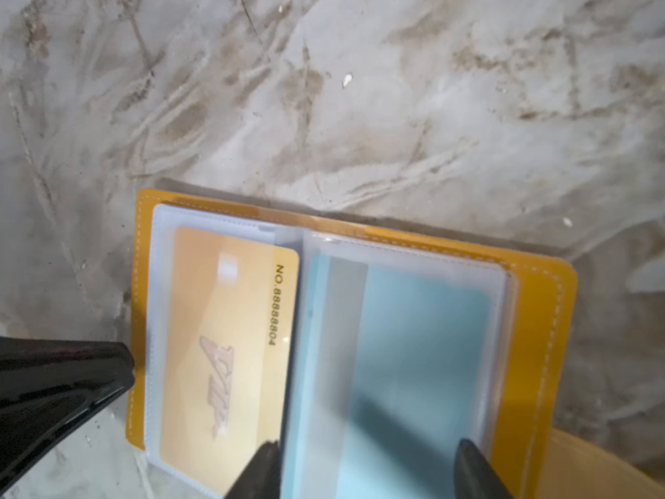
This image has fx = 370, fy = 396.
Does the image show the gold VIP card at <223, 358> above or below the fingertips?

Above.

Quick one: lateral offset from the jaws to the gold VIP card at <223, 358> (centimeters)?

Left 4.8 centimeters.

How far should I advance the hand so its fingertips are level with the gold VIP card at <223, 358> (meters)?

0.037 meters.

